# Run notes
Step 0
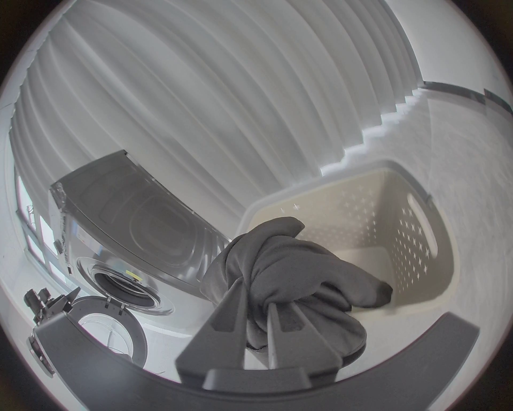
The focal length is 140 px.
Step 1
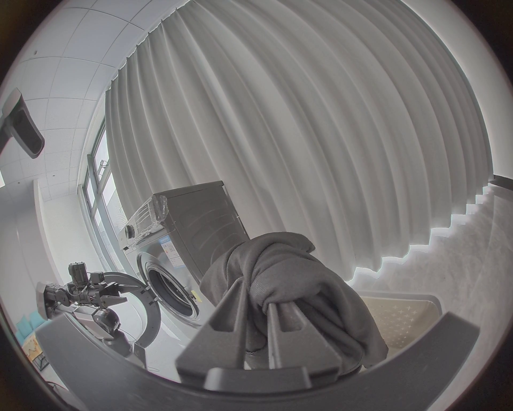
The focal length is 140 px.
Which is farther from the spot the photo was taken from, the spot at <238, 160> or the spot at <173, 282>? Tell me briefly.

The spot at <238, 160> lies farther out.

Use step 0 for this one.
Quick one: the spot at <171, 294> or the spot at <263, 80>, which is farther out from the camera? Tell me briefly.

The spot at <263, 80> sits farther back.

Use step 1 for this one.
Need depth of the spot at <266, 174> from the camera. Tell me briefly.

It's about 65.4 centimetres away.

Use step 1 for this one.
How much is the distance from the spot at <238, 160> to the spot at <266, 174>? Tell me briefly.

The distance is about 20.4 centimetres.

